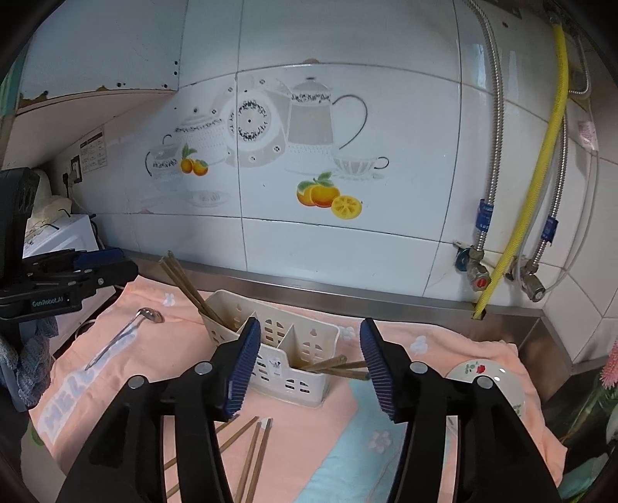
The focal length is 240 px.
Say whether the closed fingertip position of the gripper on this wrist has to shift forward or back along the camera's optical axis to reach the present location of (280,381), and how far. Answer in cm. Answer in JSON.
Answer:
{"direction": "forward", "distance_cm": 17.6}

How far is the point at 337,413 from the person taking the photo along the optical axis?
31.8cm

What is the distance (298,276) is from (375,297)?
0.464 ft

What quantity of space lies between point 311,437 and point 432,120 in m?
0.481

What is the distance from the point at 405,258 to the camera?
1.198 ft

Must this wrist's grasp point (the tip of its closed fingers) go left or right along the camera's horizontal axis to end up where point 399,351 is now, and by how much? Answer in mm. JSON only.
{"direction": "right", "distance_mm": 39}

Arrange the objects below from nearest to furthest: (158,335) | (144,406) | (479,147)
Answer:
(144,406)
(479,147)
(158,335)

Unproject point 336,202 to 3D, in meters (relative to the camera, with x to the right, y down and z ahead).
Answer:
(0.042, -0.090, 0.347)

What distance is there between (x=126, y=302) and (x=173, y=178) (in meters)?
0.366

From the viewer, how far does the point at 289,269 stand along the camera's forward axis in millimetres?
429

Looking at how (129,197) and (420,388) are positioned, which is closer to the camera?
(420,388)

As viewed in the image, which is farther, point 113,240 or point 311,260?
point 113,240

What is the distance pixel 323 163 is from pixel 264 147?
0.309 ft

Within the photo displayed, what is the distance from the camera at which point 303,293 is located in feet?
1.364

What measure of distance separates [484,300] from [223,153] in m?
0.522

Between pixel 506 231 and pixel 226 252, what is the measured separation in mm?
508

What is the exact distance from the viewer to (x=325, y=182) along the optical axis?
335 mm

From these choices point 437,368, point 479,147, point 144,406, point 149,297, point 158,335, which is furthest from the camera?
point 149,297

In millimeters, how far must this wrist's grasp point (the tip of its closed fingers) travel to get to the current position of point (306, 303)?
296

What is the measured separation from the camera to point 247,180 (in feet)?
1.179

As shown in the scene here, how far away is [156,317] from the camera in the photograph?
450 millimetres

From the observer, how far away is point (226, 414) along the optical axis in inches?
2.55

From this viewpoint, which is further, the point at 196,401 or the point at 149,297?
the point at 149,297

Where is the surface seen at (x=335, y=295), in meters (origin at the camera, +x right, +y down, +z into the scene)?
(0.046, 0.055, 0.402)

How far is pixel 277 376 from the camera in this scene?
0.982 feet

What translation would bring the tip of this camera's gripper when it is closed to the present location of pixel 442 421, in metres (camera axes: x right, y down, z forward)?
(0.040, 0.012, -0.077)

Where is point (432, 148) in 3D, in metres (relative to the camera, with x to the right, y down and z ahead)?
(0.172, -0.159, 0.271)
